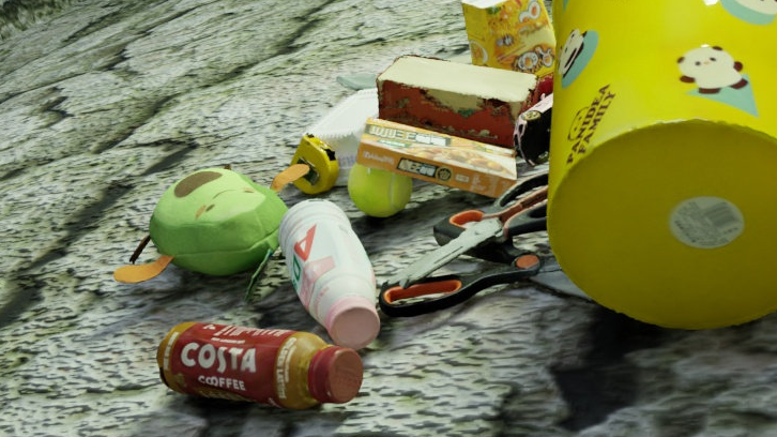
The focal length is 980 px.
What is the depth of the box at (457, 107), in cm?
106.2
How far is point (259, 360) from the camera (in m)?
0.713
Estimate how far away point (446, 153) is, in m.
0.949
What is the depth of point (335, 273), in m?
0.805
